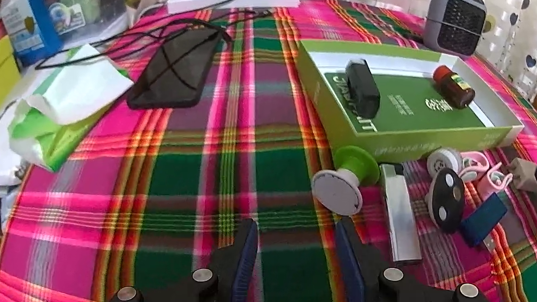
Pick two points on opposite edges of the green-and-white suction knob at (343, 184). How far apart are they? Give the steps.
True span ≈ 4.2 cm
Edge pixels: (325, 206), (370, 154)
Span in the image = √((370 - 325)² + (206 - 154)²) = 69 px
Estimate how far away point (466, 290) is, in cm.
6.2
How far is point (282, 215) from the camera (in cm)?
15.7
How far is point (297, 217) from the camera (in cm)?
15.7
